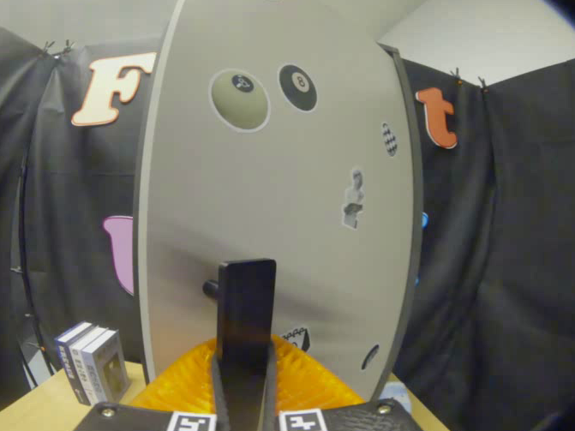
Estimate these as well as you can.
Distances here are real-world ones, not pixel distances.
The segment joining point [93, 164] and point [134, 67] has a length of 39 cm.
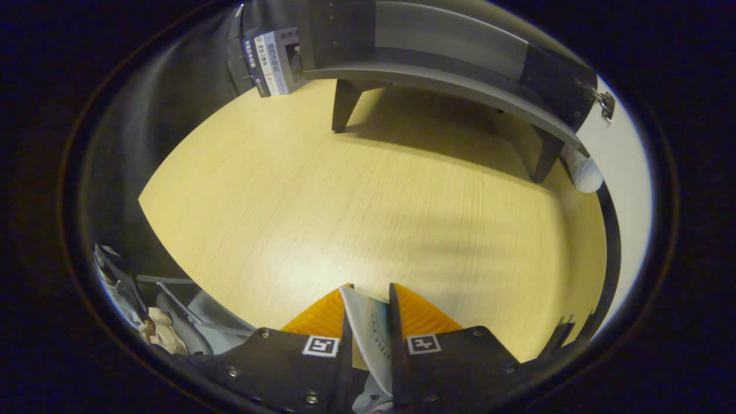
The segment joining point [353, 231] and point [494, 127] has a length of 34 cm.
